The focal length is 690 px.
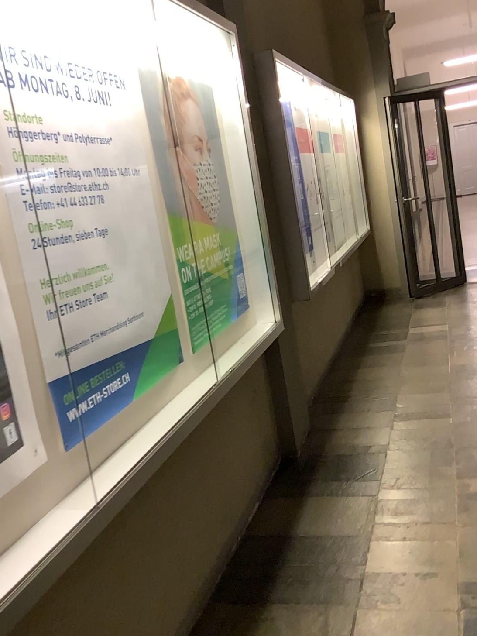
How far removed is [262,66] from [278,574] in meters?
2.95

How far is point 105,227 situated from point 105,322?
287 millimetres

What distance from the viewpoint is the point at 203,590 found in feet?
8.43

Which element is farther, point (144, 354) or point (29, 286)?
point (144, 354)

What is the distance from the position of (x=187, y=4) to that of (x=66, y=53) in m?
0.97

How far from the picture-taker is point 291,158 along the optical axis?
4.17 metres

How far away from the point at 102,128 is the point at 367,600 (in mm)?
1789

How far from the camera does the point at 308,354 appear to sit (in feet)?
13.9

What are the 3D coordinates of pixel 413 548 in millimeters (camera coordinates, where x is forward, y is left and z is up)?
(2681, -662, -871)

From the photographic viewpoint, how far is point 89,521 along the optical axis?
1600 millimetres

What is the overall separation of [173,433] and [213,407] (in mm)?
759

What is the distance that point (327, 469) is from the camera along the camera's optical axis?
3.54 m

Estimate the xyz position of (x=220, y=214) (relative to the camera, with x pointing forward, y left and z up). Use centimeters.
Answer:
(317, 9, 48)

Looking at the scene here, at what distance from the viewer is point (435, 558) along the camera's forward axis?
2.59m

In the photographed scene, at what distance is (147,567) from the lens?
2190 millimetres

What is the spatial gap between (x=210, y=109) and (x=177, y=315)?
3.71 ft

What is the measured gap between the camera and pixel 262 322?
3382 mm

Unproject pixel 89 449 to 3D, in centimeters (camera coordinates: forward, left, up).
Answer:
(188, 40, -35)

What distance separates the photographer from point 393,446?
368 centimetres

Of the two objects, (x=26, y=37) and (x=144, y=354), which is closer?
(x=26, y=37)
